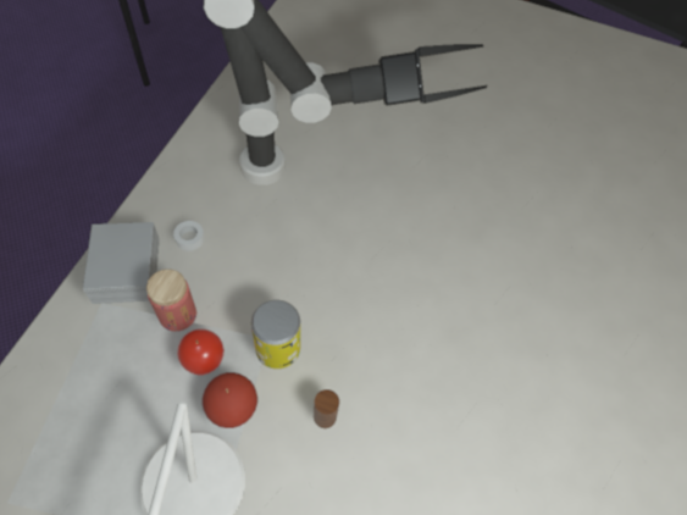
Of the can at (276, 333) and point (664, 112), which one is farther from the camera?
Point (664, 112).
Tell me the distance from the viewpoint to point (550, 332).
40.4 inches.
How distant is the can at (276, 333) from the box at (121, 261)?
12.2 inches.
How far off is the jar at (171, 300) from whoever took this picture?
35.2 inches.
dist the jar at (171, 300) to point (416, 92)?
20.6 inches.
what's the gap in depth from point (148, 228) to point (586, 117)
11.2 inches.
